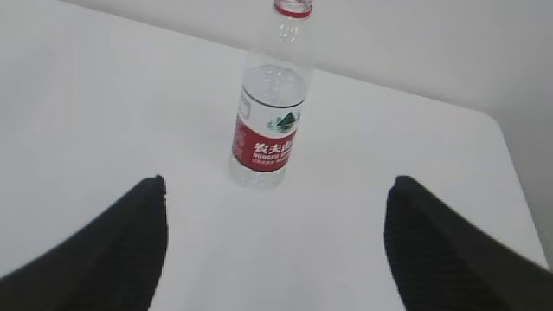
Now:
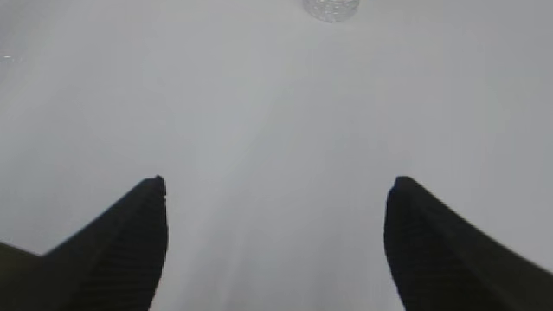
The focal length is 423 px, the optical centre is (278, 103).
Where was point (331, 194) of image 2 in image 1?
out of view
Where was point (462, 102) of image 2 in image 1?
[390, 281]
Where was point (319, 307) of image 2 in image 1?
out of view
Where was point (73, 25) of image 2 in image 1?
out of view
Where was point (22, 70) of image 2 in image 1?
out of view
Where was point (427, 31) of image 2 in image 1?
[352, 200]
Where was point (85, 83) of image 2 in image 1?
out of view
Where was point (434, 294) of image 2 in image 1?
on the gripper
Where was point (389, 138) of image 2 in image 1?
out of view
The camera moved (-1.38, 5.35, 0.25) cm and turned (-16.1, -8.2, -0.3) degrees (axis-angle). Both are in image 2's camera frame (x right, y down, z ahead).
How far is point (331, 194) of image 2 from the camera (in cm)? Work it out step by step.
Same point in image 1: out of view, so can't triangulate
Depth by eye ≈ 35.2 cm
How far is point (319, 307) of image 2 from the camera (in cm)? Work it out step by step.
Same point in image 1: out of view, so can't triangulate
Depth by eye ≈ 30.4 cm
